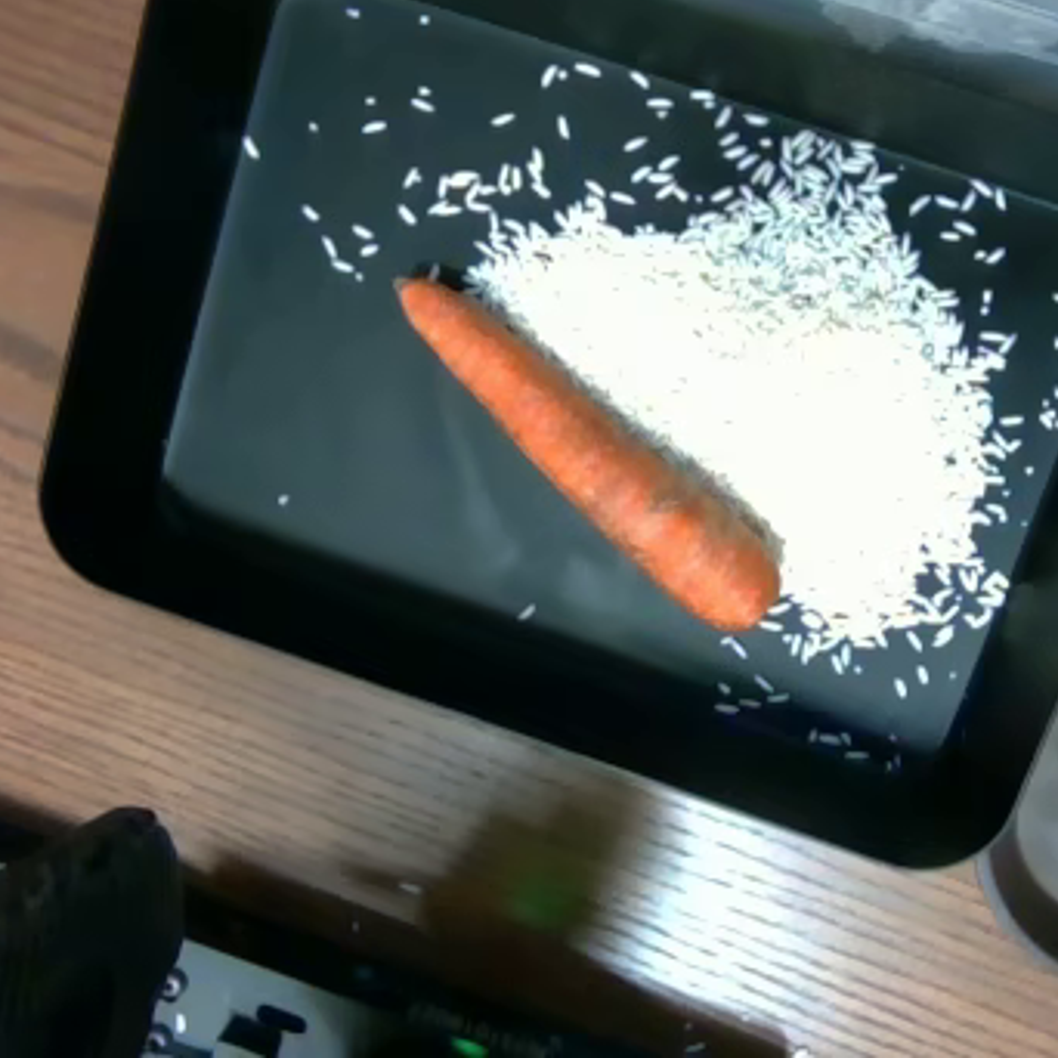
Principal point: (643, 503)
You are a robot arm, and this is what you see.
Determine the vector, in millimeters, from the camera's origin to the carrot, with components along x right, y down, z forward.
(6, 5, 264)
